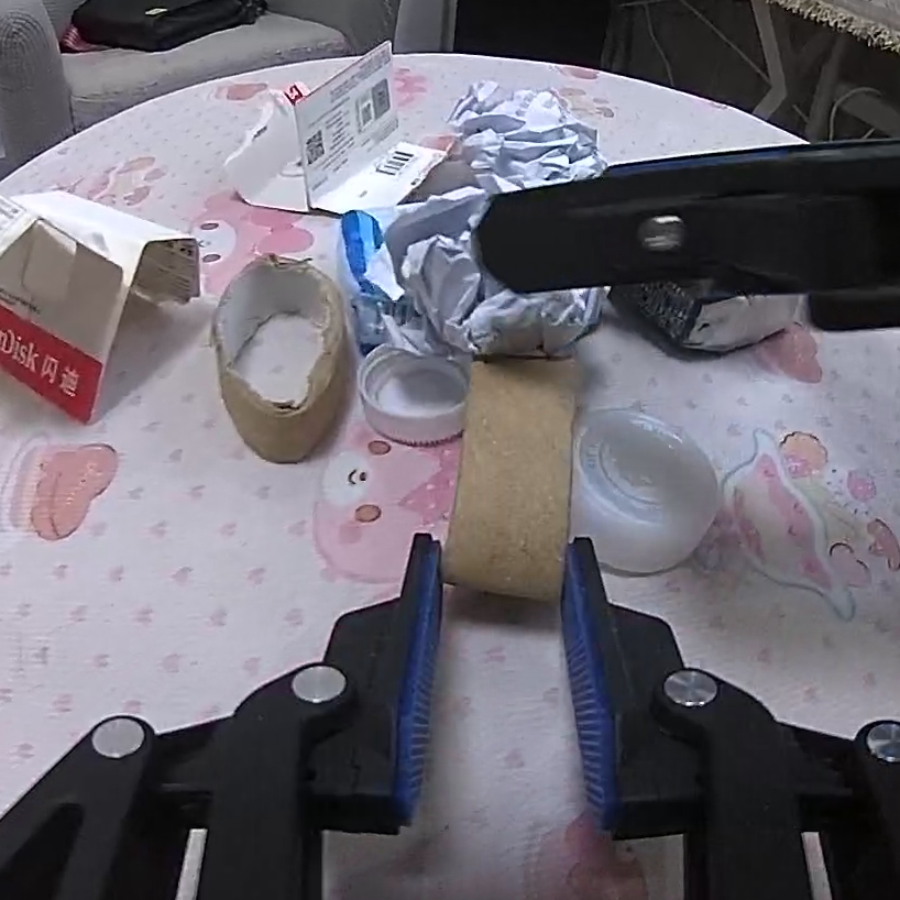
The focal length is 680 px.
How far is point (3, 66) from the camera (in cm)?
64.9
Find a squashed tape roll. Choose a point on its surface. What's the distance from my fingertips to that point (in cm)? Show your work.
Where the fingertips would meet: pixel (498, 562), depth ≈ 13.1 cm
Squashed tape roll: pixel (508, 518), depth ≈ 11.8 cm
Ahead = object depth - fingertip depth = 11.8 - 13.1 = -1.3 cm
Right of the fingertips ≈ 0.2 cm
Down from the fingertips ≈ -1.1 cm
Straight-line distance = sqrt(ahead^2 + right^2 + down^2) = sqrt((-1.3)^2 + 0.2^2 + (-1.1)^2) = 1.7 cm
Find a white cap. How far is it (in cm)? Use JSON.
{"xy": [644, 479], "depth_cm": 14.4}
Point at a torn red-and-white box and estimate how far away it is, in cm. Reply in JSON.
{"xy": [56, 260], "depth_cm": 15.9}
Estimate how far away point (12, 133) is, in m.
0.742
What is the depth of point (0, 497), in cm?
13.4
